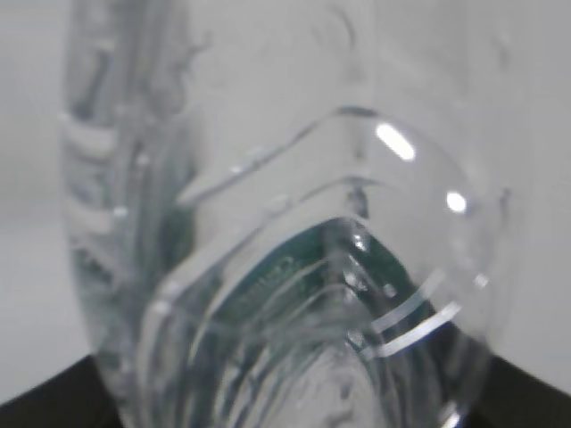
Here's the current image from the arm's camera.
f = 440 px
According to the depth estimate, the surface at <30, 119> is 10.8 in from the camera.
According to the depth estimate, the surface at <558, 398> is 2.6 in from the camera.
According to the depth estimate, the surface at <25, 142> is 10.9 in from the camera.
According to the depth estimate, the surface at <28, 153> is 11.0 in from the camera.
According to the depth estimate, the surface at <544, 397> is 2.6 in from the camera.
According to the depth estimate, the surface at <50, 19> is 10.5 in from the camera.
